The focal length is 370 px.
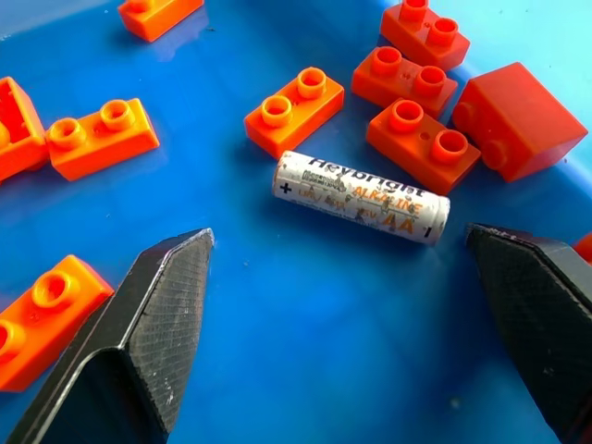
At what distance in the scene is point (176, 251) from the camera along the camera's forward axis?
0.076 m

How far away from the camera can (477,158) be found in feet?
0.328

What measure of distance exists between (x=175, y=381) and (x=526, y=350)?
68mm

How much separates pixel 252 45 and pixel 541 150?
10.1 centimetres

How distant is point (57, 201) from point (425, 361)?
110 mm

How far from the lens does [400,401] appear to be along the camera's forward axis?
0.081 m

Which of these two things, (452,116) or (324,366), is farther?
(452,116)

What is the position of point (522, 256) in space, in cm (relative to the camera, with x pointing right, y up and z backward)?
(4.5, -0.7, -7.1)

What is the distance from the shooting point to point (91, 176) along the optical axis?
0.367 feet

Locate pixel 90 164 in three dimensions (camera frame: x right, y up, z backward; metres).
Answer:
(-0.061, 0.017, -0.110)

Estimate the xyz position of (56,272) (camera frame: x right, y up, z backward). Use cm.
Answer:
(-5.5, -1.2, -8.5)

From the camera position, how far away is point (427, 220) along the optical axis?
3.42 inches

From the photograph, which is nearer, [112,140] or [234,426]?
[234,426]

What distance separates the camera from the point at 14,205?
0.107 meters

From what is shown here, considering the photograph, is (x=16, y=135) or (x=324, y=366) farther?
(x=16, y=135)

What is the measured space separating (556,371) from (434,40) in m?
0.102

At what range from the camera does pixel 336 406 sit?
0.081m

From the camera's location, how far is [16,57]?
0.135 metres

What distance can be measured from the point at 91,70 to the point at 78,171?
0.047m

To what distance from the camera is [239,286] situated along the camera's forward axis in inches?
3.74

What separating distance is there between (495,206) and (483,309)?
2.9cm
